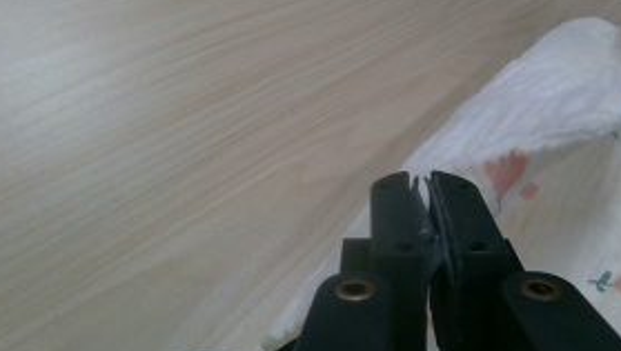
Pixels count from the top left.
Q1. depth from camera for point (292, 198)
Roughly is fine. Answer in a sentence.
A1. Its depth is about 224 mm.

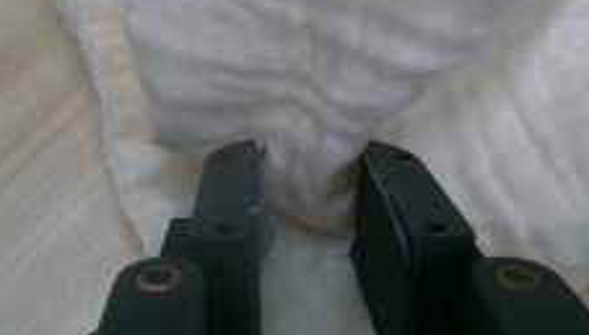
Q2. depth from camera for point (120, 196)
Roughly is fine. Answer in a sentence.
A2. Its depth is about 103 mm.

